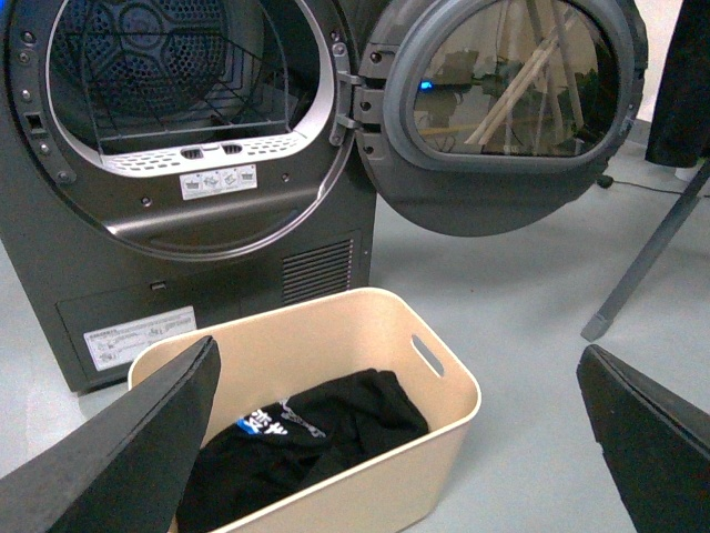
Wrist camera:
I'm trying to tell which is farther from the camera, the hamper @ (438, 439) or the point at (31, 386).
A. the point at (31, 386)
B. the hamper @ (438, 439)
A. the point at (31, 386)
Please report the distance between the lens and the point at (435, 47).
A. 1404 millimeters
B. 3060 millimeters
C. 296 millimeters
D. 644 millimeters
D. 644 millimeters
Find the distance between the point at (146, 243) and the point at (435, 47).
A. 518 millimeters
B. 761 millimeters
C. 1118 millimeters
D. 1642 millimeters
A. 518 millimeters
